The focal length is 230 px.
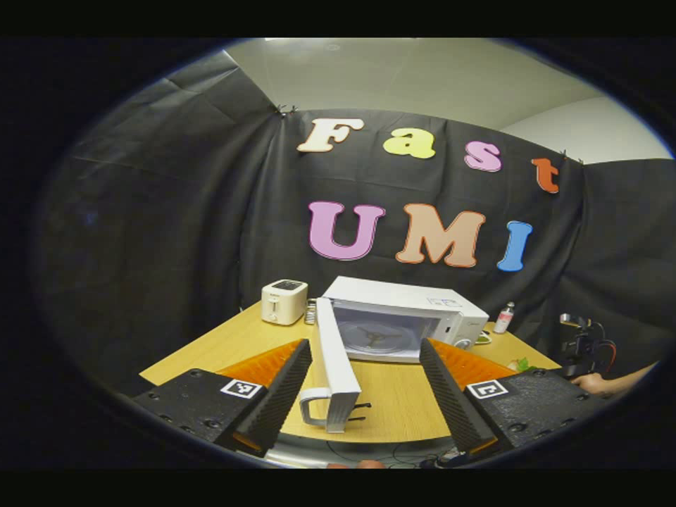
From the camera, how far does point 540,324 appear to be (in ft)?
2.168

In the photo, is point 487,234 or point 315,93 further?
point 315,93

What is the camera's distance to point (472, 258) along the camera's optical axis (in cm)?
80.6

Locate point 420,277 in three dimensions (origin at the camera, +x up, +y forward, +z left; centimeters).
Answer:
(-10.8, 85.1, -33.0)

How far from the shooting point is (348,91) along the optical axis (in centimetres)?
114.7

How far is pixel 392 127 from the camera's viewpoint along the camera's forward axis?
0.776m

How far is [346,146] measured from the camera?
815 millimetres

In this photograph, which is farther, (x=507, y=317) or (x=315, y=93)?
(x=315, y=93)

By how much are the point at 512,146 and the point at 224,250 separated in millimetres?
1398

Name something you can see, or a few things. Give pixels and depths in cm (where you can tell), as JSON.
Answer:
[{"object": "microwave door", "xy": [332, 359]}, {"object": "white toaster", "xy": [283, 302], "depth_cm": 72.9}, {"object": "small bottle", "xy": [503, 319], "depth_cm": 68.2}]

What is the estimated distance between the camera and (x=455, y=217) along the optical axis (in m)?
0.790

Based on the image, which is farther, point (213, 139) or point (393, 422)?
point (213, 139)

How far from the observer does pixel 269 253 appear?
928 millimetres

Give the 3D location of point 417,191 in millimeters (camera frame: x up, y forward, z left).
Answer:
(279, 802, -301)

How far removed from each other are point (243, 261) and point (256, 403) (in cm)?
95.5

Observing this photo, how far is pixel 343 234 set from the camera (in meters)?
0.875

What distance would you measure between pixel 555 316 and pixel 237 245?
146.8cm

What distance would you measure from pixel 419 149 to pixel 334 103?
2.786ft
